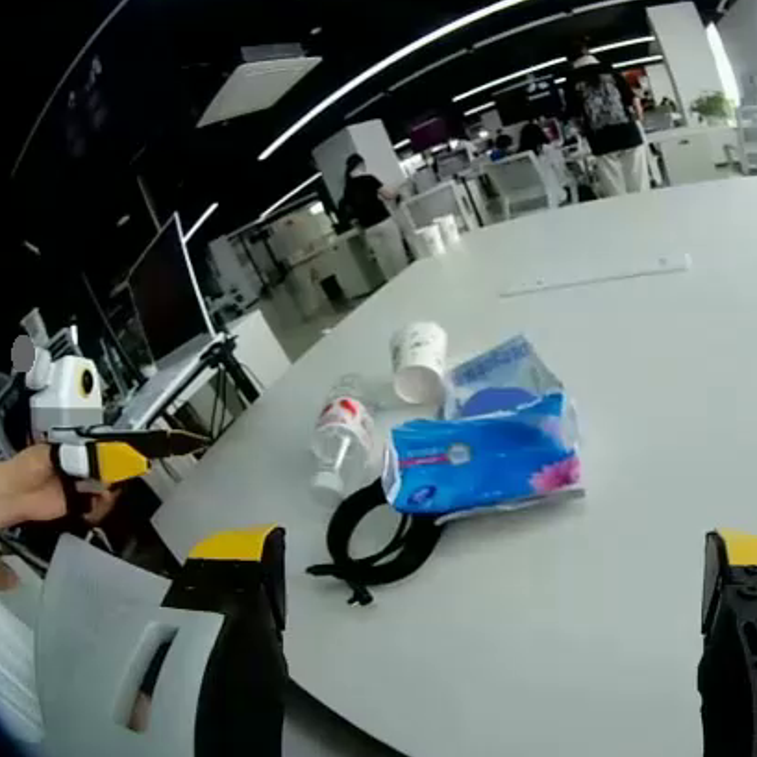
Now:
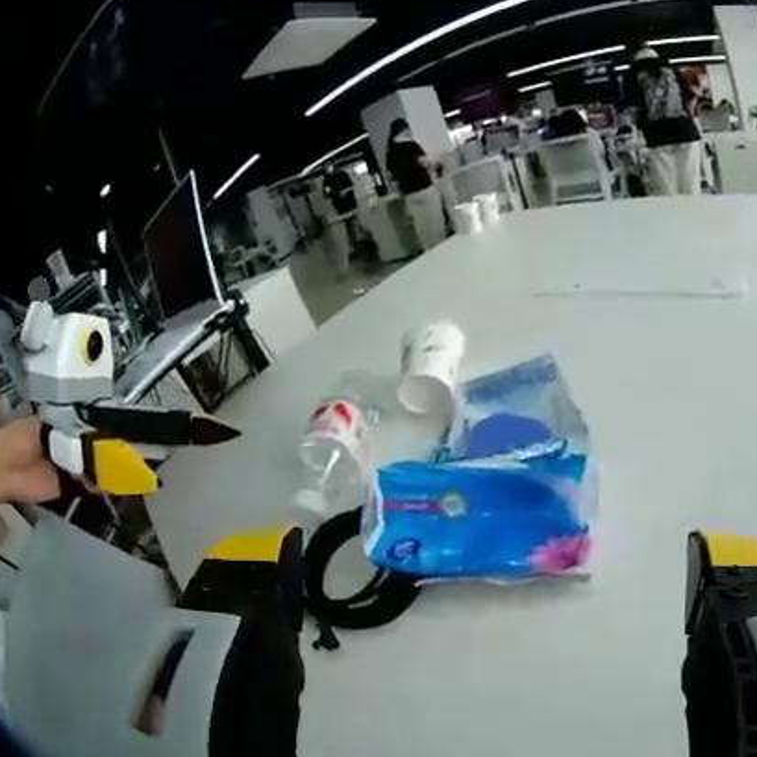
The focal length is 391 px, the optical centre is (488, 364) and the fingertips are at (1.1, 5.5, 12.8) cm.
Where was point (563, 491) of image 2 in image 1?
[548, 427]
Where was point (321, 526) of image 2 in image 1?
[341, 502]
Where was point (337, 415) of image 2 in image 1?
[343, 409]
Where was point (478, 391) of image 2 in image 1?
[464, 374]
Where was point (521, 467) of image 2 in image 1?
[510, 414]
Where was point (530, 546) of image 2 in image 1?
[528, 474]
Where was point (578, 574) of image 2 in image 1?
[573, 491]
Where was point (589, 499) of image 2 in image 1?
[570, 431]
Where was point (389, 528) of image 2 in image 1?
[406, 481]
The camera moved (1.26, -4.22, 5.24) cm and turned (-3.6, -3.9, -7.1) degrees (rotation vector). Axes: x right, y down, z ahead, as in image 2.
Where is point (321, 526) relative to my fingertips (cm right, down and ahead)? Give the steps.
Match in image 1: (341, 502)
Lens distortion: too large to triangulate
Depth by eye ≈ 27.2 cm
Right of the camera ≈ -13.4 cm
Down from the camera ≈ 13.0 cm
From the fingertips = (right, down, depth) - fingertips = (-13.4, 13.0, 27.2) - (1.1, 5.5, 12.8) = (-14.5, 7.5, 14.4) cm
Between the fingers? no
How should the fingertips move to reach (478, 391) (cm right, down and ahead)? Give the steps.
Match in image 1: (464, 374)
Lens distortion: small
Without the rotation = (464, 374) rotated by (3.6, 3.9, 7.1) degrees = (491, 348)
Parallax in y = 348 - 391 = -43 px
Pixels from centre = 348 - 364 = -16 px
Depth = (focal length · move down - pixels from centre · move ahead) / parallax = (391 · (-4.22) - (-16) · 5.24) / (-43) = (-1650.02 - (-83.84)) / (-43) = -1566.18 / (-43) = 36.4 cm
Right of the camera = (x - centre x) · depth / focal length = (478 - 488) · 36.4 / 391 = -0.9 cm
Down from the camera = (y - centre y) · depth / focal length = (391 - 364) · 36.4 / 391 = 2.5 cm
From the fingertips = (right, down, depth) - fingertips = (-0.9, 2.5, 36.4) - (1.1, 5.5, 12.8) = (-2.0, -3.0, 23.6) cm
Between the fingers? no
